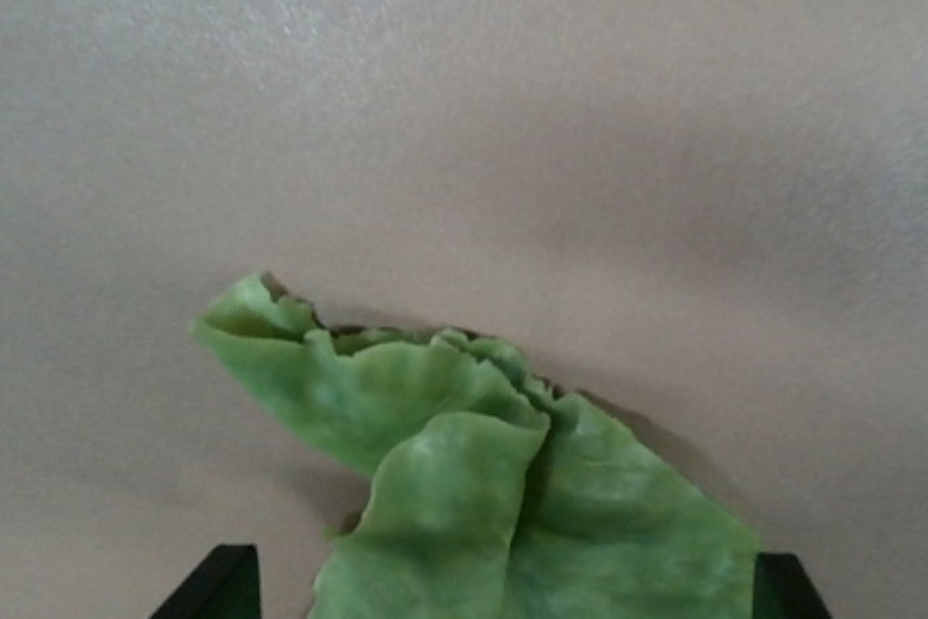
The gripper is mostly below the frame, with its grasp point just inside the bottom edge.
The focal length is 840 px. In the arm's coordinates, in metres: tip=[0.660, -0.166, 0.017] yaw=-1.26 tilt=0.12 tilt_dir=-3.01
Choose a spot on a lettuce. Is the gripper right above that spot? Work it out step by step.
Lettuce: pixel (533, 611)
Where the gripper would land: (510, 574)
Error right in the picture ≈ 0.004 m
Error up in the picture ≈ -0.016 m
Picture right, in the arm's axes = (cos(yaw), sin(yaw)) = (cos(-1.26), sin(-1.26)) = (0.306, -0.952)
Picture up, in the arm's axes = (-sin(yaw), cos(yaw)) = (0.952, 0.306)
Move = error right * picture right + error up * picture up = 0.004 * (0.306, -0.952) + (-0.016) * (0.952, 0.306) = (-0.014, -0.009) m
New position = tip + move = (0.660, -0.166) + (-0.014, -0.009) = (0.646, -0.175) m
Length of the move = sqrt((-0.014)^2 + (-0.009)^2) = 0.017 m
Lined up (within 0.02 m)? 0.017 < 0.02, so yes
